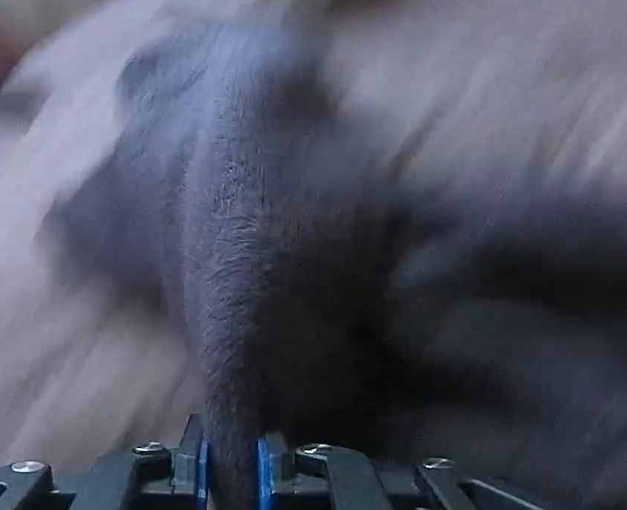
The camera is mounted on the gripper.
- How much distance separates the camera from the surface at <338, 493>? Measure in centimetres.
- The depth of the surface at <338, 493> is 7.9 centimetres.
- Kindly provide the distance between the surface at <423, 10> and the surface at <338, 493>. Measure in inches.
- The Euclidean distance from the surface at <423, 10> to the surface at <338, 493> measures 12.2 inches.
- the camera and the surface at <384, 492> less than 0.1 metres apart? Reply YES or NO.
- YES
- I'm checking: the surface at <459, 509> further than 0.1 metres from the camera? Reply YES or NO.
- NO
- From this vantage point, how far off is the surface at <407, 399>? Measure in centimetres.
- The surface at <407, 399> is at a depth of 15.9 centimetres.
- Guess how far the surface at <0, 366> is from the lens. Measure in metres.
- The distance from the camera to the surface at <0, 366> is 0.246 metres.
